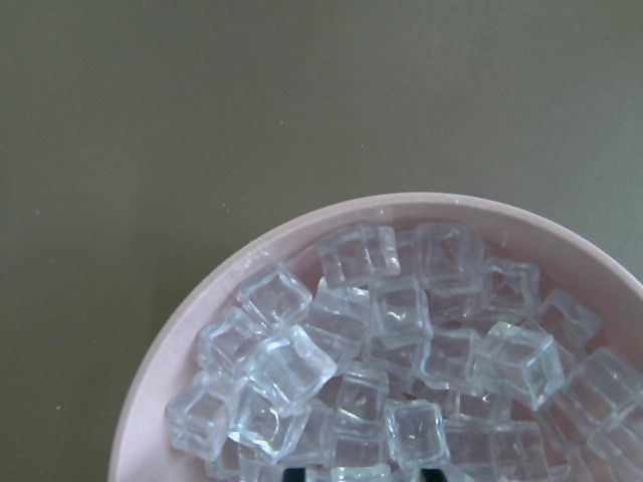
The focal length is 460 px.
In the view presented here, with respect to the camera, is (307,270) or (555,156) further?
(555,156)

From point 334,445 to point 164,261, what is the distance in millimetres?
129

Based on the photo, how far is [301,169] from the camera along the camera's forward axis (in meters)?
0.249

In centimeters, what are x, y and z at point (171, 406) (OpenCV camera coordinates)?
(-5.7, 6.3, 17.6)

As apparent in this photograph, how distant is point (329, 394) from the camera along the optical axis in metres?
0.198

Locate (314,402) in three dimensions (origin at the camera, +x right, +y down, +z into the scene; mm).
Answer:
(-3, 69, 196)

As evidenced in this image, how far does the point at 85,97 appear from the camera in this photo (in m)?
0.250

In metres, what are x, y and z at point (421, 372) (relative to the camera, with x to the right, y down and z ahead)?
(0.040, 0.054, 0.189)

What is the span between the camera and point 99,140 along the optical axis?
0.818 feet

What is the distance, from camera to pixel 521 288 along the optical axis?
179mm

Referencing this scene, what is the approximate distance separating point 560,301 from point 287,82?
0.170m

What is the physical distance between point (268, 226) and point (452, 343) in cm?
11.4

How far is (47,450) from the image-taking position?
245 mm

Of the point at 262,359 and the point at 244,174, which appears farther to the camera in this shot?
the point at 244,174

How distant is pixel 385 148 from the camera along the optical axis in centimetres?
24.9

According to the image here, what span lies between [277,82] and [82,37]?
0.108 m

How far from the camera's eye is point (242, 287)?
0.178m

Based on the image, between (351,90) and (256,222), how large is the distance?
0.087 m

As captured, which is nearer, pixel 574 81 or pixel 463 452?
pixel 463 452

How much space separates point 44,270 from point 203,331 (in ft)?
0.416

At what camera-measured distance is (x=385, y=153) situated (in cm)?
24.9
